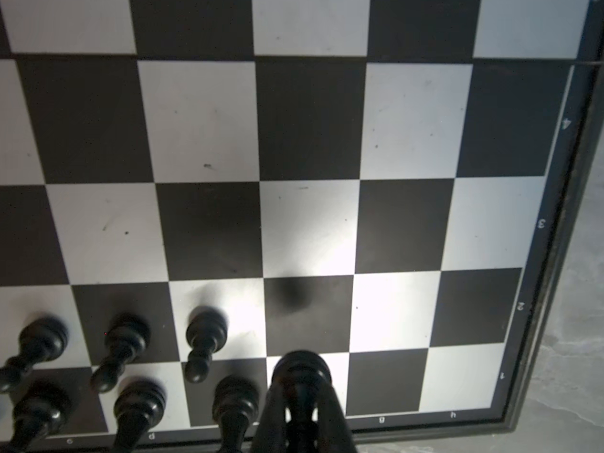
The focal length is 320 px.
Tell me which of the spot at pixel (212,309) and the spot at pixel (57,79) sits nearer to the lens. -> the spot at pixel (57,79)
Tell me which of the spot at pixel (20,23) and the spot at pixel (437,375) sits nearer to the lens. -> the spot at pixel (20,23)
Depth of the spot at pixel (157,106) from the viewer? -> 102 mm
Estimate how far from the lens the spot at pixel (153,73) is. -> 99 mm
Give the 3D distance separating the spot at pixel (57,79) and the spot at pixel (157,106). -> 30 mm
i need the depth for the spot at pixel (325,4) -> 97 mm
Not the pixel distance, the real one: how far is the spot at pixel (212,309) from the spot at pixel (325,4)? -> 108 mm
